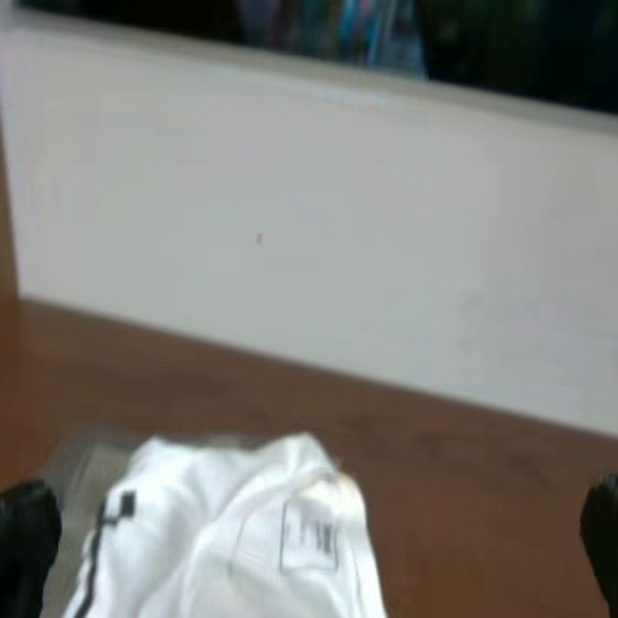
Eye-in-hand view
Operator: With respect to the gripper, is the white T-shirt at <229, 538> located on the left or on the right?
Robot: left
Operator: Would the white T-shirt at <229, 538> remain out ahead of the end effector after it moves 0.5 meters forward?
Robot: no
